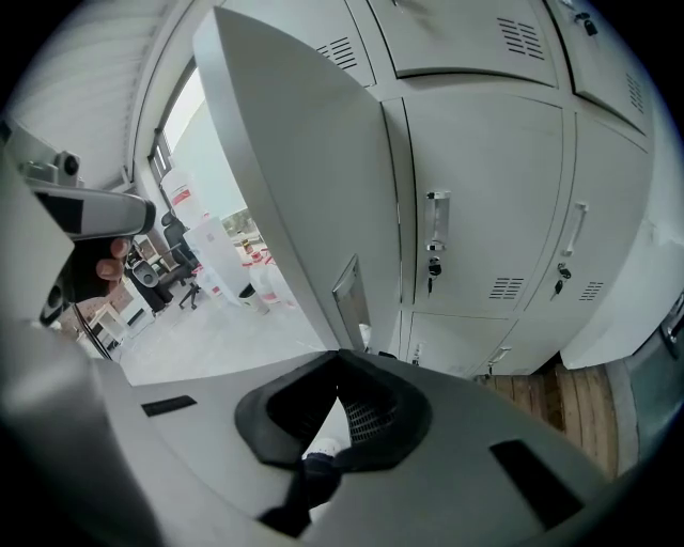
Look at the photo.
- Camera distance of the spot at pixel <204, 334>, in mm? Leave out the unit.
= 1220
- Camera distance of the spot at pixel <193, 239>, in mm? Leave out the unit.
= 1017
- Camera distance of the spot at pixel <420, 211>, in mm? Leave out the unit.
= 250
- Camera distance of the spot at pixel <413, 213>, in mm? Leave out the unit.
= 261
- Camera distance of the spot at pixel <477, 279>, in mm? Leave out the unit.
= 270
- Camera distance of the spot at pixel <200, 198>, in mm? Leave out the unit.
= 1002
